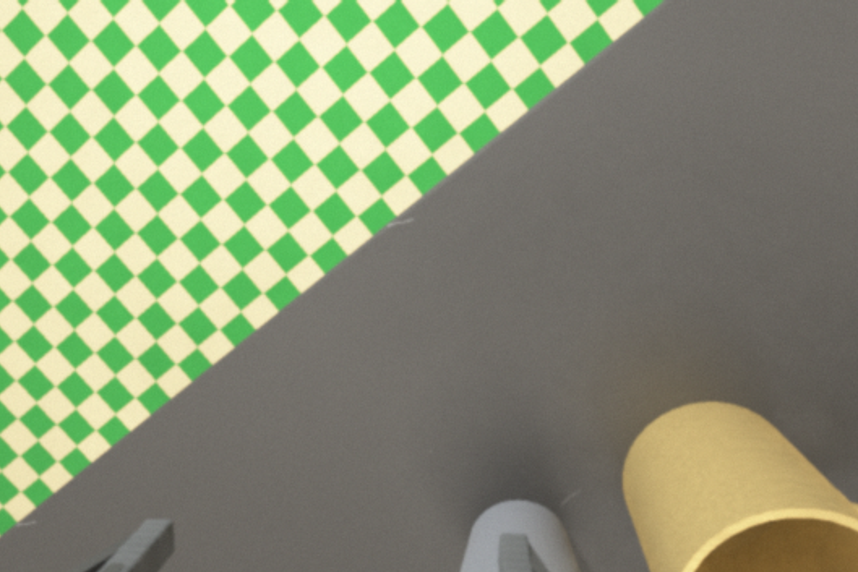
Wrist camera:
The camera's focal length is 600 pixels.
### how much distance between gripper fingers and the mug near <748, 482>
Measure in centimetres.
The mug near <748, 482> is 14 centimeters away.

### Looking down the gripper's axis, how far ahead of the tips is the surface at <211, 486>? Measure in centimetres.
About 15 centimeters, forward only.

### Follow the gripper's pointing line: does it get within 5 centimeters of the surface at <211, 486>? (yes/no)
no

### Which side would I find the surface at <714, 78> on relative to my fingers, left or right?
Right.

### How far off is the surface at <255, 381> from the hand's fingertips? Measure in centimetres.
Close to 16 centimeters.

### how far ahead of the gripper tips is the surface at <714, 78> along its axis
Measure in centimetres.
The surface at <714, 78>: 13 centimeters.

